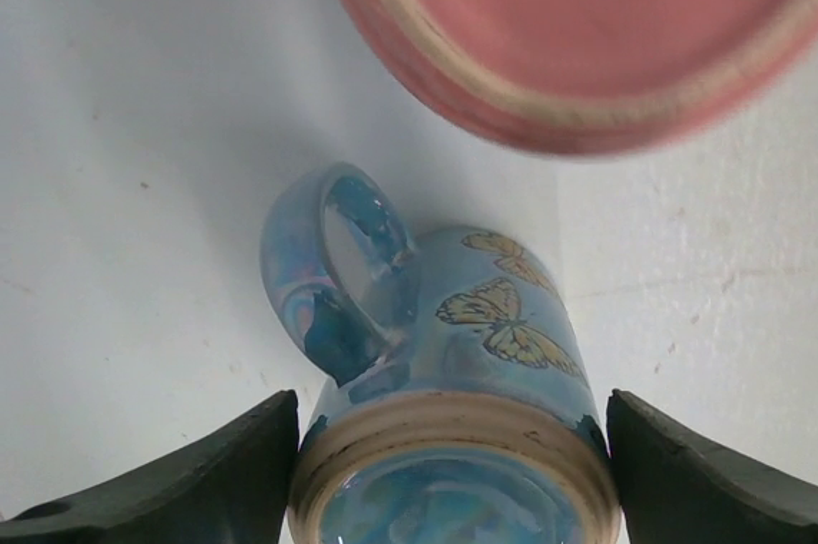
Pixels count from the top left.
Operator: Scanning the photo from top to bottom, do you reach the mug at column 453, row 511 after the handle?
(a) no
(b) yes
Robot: b
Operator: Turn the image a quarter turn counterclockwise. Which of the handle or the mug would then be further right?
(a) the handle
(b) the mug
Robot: b
